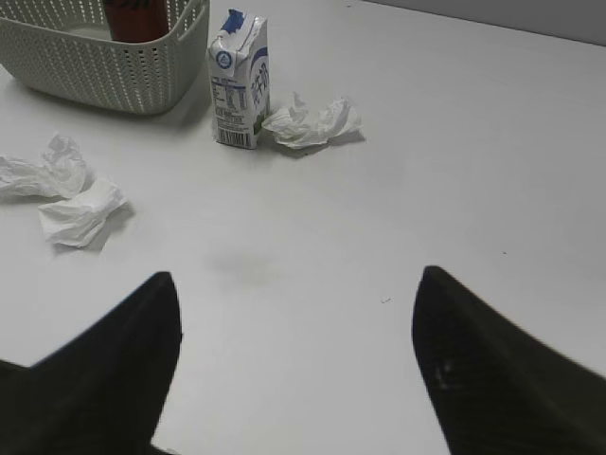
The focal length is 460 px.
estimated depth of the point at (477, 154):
47 cm
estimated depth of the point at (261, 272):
37 cm
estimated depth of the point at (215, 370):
32 cm
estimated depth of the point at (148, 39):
44 cm
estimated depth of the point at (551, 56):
59 cm
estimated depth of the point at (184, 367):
32 cm
